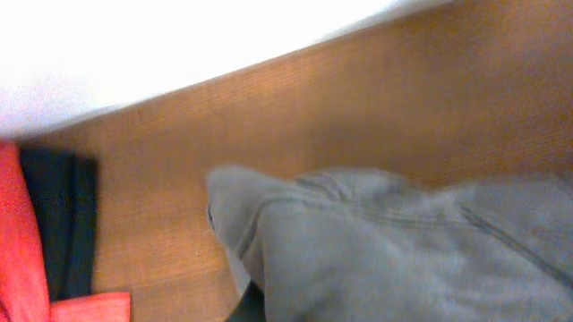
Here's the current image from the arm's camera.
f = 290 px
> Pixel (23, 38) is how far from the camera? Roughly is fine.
It's about 17 centimetres away.
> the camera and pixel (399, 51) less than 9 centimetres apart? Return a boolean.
False
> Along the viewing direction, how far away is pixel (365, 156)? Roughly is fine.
21 centimetres.
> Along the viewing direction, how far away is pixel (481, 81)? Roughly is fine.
Close to 20 centimetres.
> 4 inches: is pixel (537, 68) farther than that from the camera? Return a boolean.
True
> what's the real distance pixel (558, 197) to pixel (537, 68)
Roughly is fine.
approx 9 centimetres
